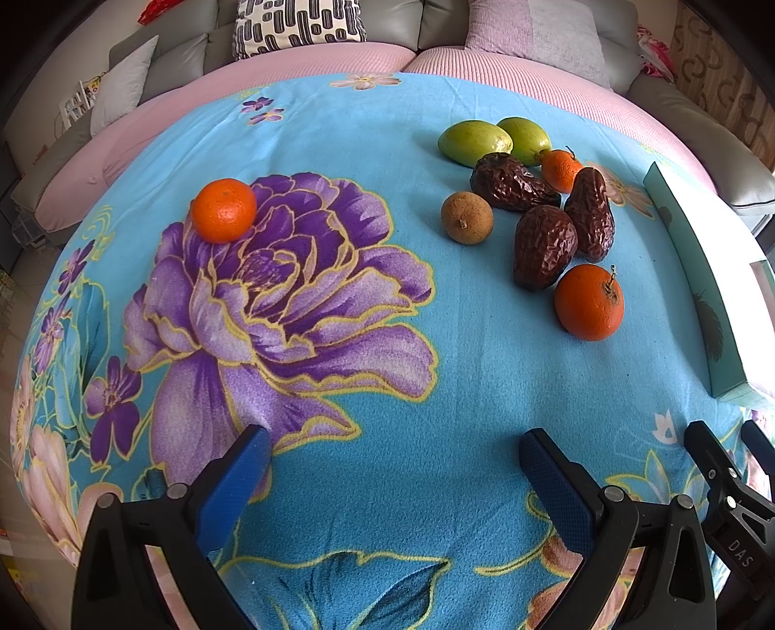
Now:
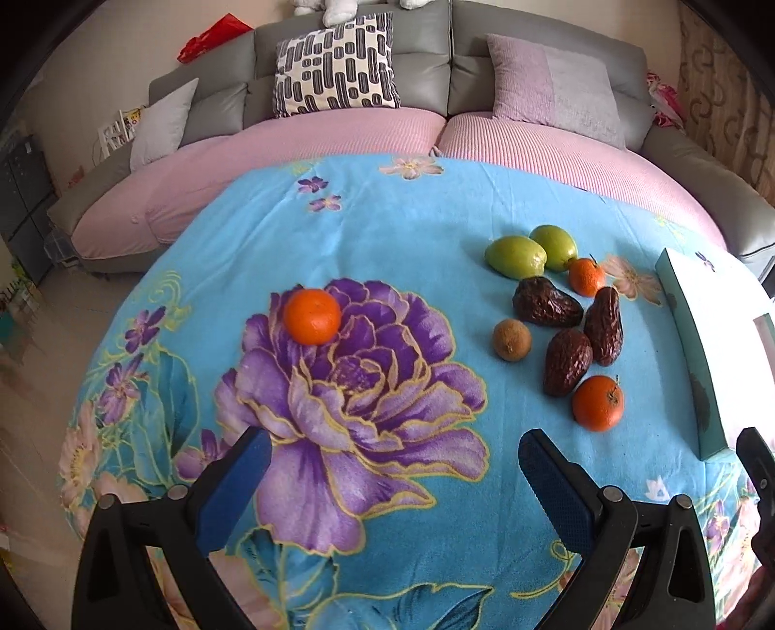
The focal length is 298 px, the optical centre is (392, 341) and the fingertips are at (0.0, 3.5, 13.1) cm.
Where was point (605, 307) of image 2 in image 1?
[588, 187]
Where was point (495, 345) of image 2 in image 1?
[445, 224]
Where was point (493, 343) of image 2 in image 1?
[443, 222]
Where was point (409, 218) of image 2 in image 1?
[354, 118]
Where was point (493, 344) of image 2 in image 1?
[443, 224]
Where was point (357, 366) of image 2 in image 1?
[269, 259]
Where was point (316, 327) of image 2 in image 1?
[223, 218]
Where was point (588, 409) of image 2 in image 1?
[577, 304]
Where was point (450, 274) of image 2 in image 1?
[395, 162]
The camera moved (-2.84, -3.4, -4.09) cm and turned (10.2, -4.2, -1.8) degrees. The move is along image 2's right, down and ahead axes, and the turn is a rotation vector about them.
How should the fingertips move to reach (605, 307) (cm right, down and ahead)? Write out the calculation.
Same point in image 1: (588, 187)
Lens distortion: too large to triangulate
Estimated depth ~ 16.4 cm
Right of the camera ~ 14.4 cm
Down from the camera ~ -2.4 cm
From the fingertips = (right, down, depth) - fingertips = (14.4, -2.4, 16.4) - (0.0, 3.5, 13.1) = (14.4, -5.9, 3.3) cm
Would the fingertips close on that exact spot? no
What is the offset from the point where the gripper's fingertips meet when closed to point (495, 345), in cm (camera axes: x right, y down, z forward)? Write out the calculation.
Same point in image 1: (445, 224)
Lens distortion: too large to triangulate
Estimated depth ~ 18.2 cm
Right of the camera ~ 6.5 cm
Down from the camera ~ 0.2 cm
From the fingertips = (right, down, depth) - fingertips = (6.5, 0.2, 18.2) - (0.0, 3.5, 13.1) = (6.5, -3.3, 5.1) cm
Would the fingertips close on that exact spot? no
